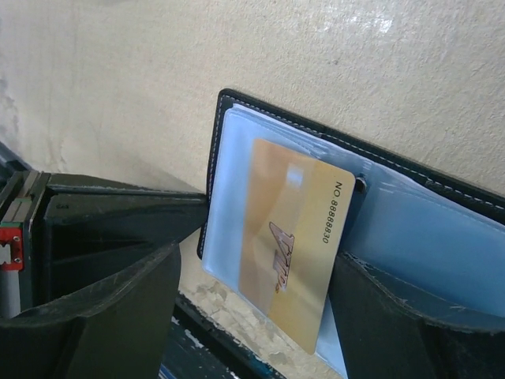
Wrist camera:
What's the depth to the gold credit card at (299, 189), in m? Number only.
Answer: 0.14
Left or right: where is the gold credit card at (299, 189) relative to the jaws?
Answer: right
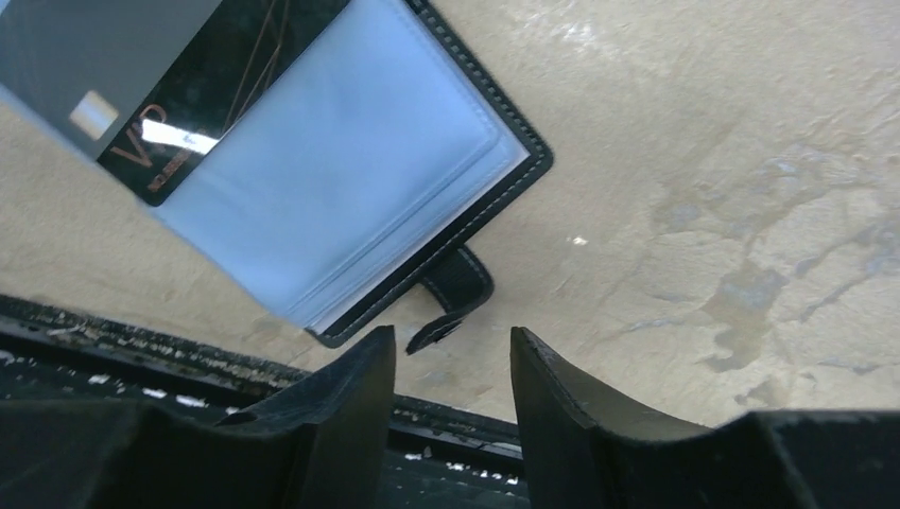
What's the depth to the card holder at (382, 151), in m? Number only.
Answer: 0.13
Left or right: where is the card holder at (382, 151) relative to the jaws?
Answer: left
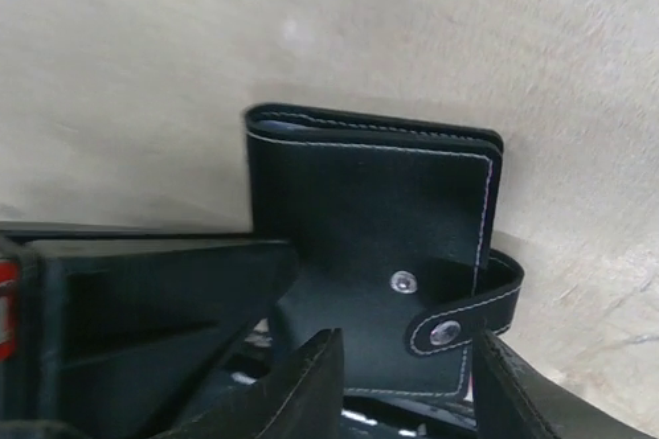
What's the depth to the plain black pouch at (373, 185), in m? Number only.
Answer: 0.17
